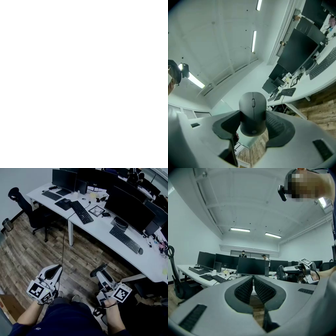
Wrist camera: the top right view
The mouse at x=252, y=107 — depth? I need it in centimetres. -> About 9.8 cm.
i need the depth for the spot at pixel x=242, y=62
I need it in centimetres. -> About 355.0 cm.
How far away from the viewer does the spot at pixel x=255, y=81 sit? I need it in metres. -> About 2.916 m.
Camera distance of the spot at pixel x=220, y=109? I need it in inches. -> About 79.7 in.
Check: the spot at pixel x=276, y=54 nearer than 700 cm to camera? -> Yep.
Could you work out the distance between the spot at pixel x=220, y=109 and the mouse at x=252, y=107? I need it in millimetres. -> About 2712 mm.
